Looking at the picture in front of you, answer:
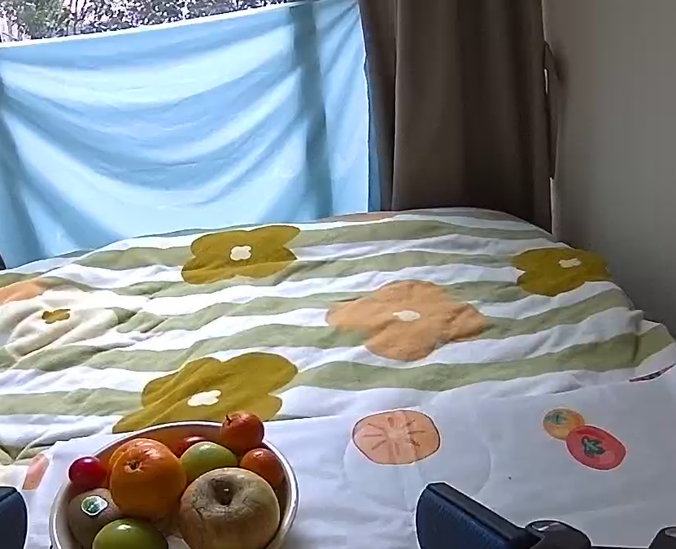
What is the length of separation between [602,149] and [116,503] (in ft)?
4.650

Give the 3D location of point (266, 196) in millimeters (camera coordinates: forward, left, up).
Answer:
(1824, 212, 237)

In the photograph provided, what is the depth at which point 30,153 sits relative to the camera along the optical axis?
1.625m

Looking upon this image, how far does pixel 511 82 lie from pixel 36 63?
1.354m

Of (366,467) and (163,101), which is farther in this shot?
(163,101)

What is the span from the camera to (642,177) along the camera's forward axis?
128.7cm

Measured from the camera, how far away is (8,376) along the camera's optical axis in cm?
100.9

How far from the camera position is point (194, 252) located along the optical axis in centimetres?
143.0

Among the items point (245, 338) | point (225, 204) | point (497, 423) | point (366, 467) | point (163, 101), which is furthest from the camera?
point (225, 204)

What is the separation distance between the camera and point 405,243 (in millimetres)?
1405

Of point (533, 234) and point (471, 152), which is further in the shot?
point (471, 152)

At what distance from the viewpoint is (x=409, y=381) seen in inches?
37.40

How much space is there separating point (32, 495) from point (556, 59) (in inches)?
63.75

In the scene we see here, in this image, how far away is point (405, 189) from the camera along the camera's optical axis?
1739mm

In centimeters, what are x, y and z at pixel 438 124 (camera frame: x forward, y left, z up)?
(165.5, -28.8, 41.9)

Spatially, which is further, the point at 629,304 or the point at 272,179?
the point at 272,179

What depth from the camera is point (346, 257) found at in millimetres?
1354

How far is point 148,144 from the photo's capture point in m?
1.696

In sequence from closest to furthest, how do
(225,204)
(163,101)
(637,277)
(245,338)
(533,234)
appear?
(245,338), (637,277), (533,234), (163,101), (225,204)

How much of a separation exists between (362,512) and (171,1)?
5.193ft

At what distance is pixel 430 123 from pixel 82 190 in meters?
1.033

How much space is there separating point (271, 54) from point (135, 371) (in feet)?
3.486

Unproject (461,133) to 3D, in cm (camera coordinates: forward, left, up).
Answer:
(168.1, -36.0, 40.2)
